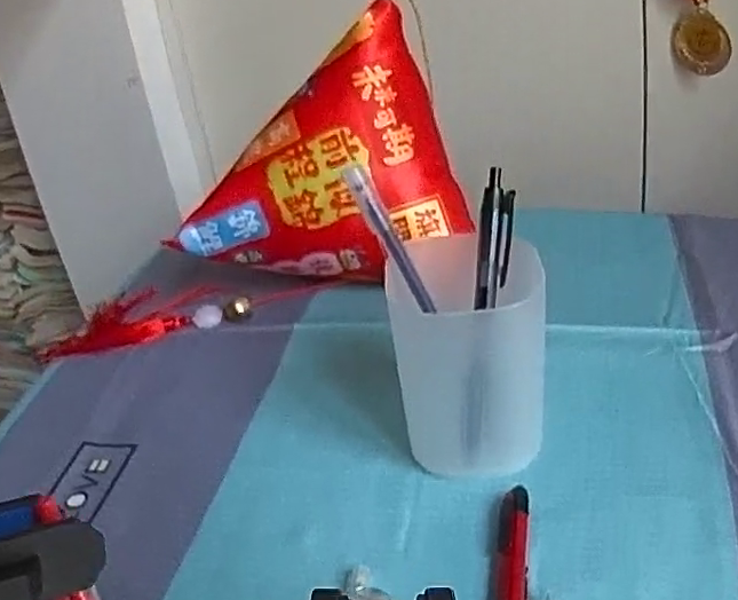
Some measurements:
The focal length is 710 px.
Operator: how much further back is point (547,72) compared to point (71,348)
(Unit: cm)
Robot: 22.7
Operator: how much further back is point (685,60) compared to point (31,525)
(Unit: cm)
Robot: 48.8
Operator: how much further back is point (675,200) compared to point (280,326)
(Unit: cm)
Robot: 26.9
